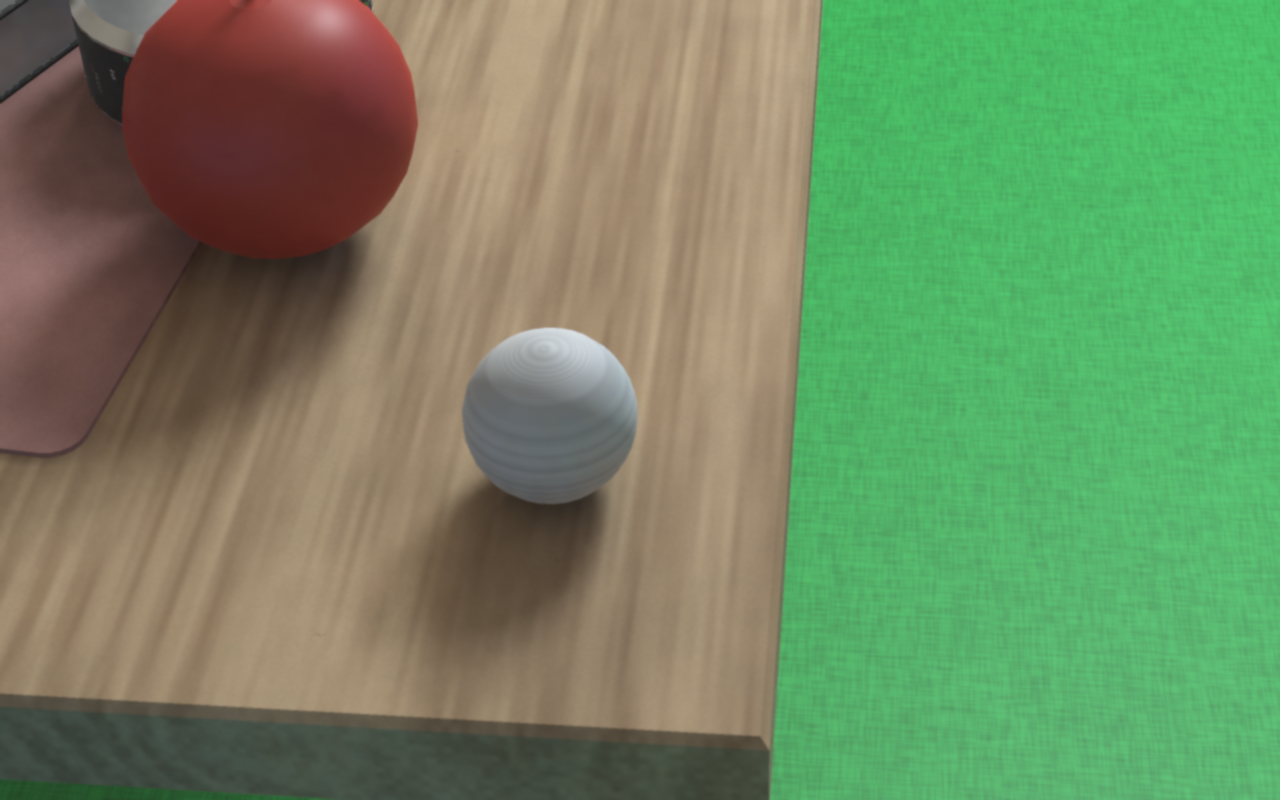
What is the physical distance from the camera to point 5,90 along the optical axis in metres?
0.631

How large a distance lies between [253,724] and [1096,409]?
1102 millimetres

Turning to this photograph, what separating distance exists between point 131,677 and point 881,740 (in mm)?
854

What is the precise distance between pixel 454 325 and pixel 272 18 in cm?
8.8

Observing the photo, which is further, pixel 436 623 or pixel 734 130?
pixel 734 130

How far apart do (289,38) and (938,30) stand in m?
1.395

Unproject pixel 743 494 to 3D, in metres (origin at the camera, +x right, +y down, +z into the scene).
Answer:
(0.024, 0.022, 0.496)

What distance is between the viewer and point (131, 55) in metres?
0.588

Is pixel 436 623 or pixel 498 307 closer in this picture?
pixel 436 623

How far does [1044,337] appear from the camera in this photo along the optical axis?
153.9 cm

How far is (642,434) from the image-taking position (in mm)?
513

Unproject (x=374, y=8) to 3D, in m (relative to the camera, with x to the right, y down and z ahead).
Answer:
(-0.082, -0.121, 0.666)

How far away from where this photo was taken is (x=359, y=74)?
53.0cm

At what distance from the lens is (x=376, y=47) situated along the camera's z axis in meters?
0.538

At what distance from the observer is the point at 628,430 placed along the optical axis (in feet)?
1.575

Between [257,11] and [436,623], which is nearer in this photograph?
[436,623]

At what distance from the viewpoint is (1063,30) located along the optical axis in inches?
72.88
